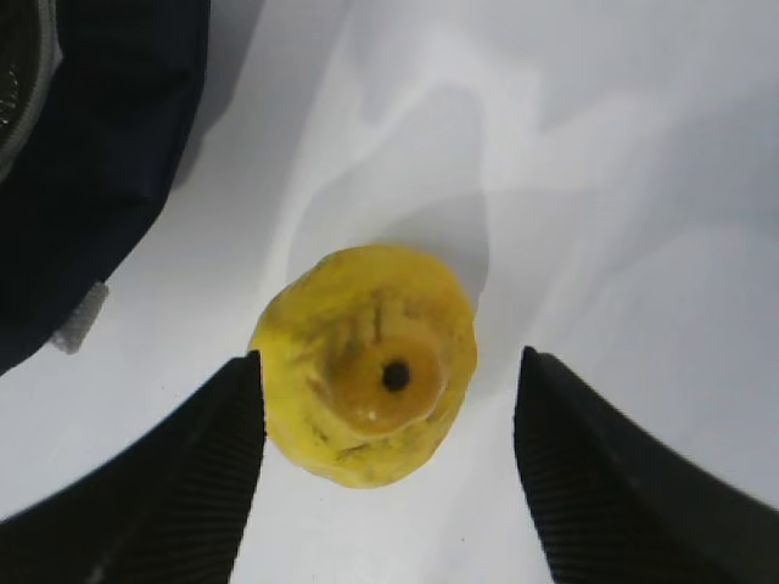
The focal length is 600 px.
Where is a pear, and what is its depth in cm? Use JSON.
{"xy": [365, 364], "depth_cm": 14.3}
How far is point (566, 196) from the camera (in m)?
0.211
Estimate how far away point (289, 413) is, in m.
0.170
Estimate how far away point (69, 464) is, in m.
0.237
